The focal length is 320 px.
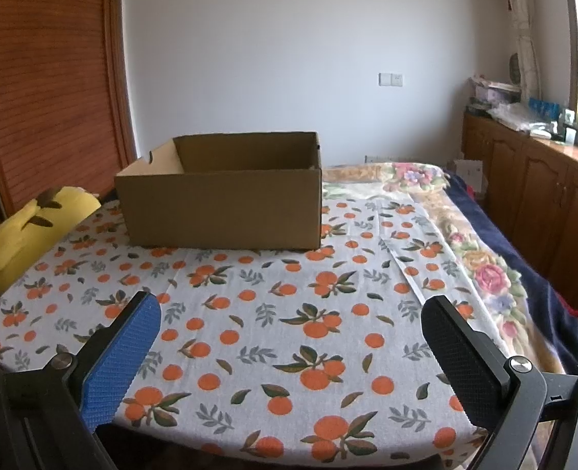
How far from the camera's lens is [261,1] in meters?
1.682

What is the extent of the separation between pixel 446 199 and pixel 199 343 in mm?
1151

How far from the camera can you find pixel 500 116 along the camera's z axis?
1.490 metres

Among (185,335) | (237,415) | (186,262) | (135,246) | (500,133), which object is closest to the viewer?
(237,415)

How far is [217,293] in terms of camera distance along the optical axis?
378 millimetres

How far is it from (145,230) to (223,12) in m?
1.989

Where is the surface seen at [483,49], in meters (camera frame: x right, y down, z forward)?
(1.432, -1.316, 1.676)

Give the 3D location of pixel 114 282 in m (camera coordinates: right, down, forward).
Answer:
(-0.243, 0.071, 0.390)

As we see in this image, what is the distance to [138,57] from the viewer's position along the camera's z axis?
1.902m

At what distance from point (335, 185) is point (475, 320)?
107.4 centimetres

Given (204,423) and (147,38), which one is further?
(147,38)

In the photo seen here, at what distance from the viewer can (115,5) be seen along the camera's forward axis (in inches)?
37.84

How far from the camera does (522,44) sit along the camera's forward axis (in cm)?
130.8

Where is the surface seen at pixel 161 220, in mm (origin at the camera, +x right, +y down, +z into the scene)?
(-191, -19, 443)

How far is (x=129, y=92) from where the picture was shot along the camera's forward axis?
6.723ft

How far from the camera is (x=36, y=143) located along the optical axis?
73.2cm

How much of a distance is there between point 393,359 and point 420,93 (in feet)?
7.044

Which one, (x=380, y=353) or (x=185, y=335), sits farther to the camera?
(x=185, y=335)

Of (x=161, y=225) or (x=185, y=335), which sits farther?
(x=161, y=225)

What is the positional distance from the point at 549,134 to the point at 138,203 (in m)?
1.839

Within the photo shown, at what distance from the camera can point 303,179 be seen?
1.305 feet

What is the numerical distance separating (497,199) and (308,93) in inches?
56.58

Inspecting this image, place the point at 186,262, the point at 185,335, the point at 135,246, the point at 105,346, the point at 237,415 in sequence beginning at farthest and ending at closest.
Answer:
the point at 135,246 → the point at 186,262 → the point at 185,335 → the point at 237,415 → the point at 105,346
